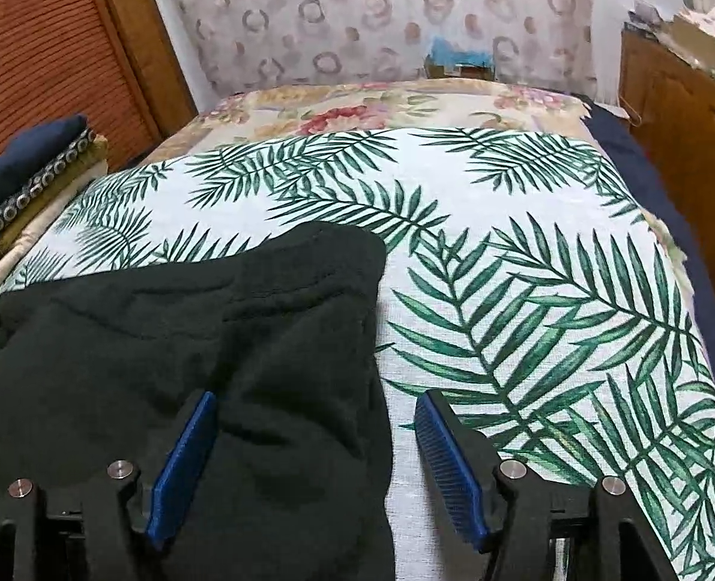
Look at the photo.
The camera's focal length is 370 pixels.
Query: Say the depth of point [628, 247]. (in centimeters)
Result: 17 centimeters.
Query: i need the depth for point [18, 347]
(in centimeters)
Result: 13 centimeters.
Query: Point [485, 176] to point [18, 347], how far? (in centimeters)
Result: 29 centimeters.
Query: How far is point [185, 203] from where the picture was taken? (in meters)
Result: 0.27 meters.
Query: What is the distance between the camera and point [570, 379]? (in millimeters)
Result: 131 millimeters.
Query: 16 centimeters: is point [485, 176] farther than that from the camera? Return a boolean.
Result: True
